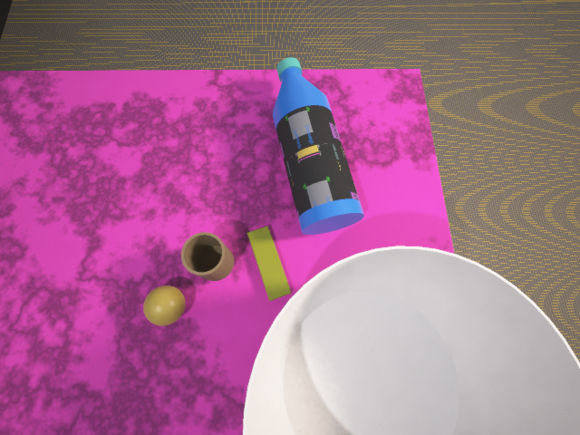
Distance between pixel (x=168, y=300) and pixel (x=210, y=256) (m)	0.064m
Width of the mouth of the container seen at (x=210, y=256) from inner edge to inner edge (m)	0.036m
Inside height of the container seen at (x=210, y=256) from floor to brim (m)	0.051m
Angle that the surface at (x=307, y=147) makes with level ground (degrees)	18°
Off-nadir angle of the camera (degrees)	17°
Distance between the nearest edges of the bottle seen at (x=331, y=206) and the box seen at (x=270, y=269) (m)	0.035m
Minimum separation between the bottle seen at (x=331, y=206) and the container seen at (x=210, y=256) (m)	0.080m
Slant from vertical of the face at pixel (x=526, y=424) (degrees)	8°
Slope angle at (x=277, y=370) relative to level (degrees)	67°
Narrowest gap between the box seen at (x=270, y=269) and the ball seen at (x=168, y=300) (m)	0.082m
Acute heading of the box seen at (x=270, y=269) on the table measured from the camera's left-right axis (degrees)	70°
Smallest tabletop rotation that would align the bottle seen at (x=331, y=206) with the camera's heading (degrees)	18°
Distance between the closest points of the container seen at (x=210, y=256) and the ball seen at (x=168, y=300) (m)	0.024m
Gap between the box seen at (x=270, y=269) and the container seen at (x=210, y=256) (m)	0.023m
